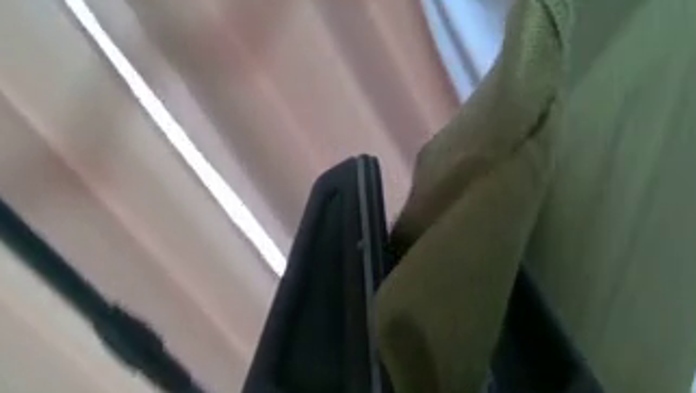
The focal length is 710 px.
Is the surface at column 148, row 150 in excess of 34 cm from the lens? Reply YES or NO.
YES
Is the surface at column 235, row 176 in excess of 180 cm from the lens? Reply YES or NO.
NO
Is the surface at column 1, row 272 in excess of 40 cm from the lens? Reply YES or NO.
YES
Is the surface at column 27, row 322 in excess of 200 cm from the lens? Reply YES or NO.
NO
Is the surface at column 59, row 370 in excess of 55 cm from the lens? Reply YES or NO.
YES
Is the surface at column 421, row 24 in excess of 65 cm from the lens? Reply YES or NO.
YES
